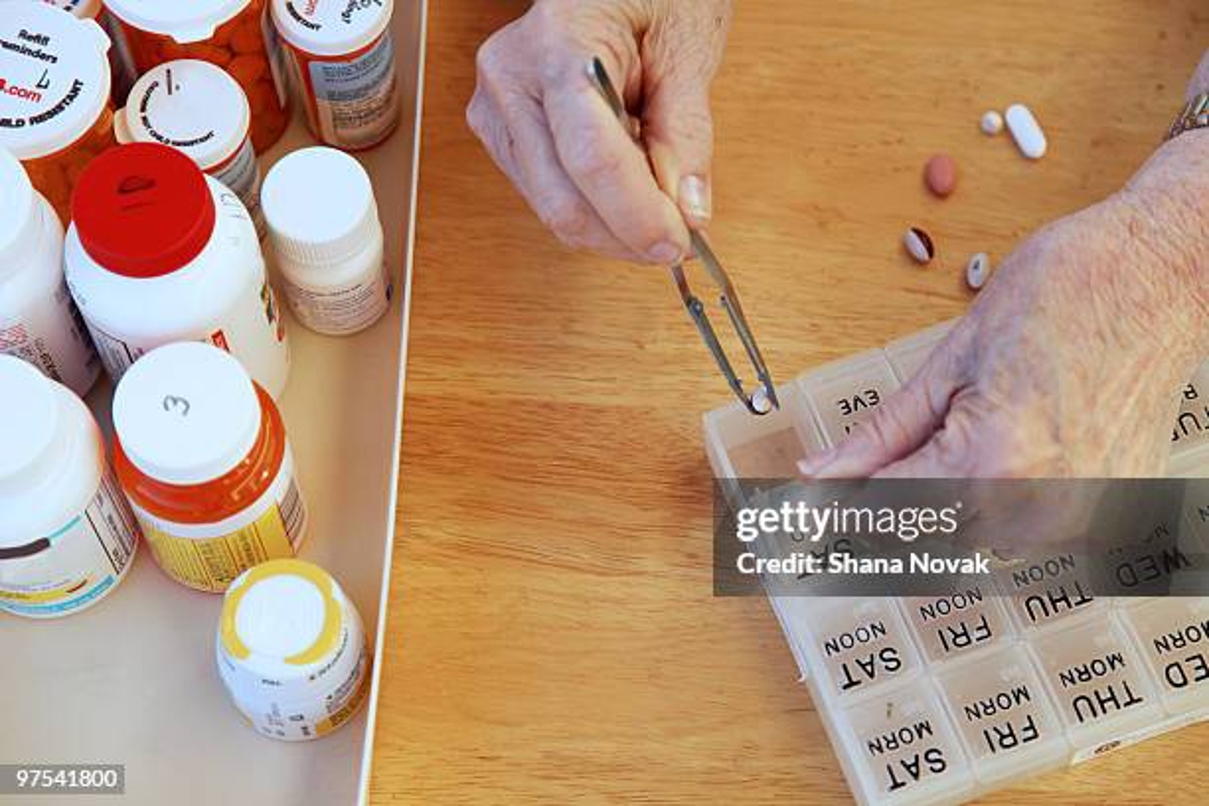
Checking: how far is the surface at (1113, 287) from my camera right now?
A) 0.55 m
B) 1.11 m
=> A
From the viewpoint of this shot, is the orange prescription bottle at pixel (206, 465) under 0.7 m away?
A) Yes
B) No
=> A
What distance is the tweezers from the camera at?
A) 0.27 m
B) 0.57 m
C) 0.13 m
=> B
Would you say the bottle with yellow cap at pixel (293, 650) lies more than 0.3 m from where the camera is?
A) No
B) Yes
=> B
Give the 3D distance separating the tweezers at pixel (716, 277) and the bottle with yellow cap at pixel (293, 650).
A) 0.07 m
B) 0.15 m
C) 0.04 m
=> B
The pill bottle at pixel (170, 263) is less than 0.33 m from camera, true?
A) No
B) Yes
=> A
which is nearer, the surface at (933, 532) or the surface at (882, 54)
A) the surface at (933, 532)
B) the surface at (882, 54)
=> A
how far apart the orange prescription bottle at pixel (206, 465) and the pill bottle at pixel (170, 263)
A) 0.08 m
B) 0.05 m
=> B
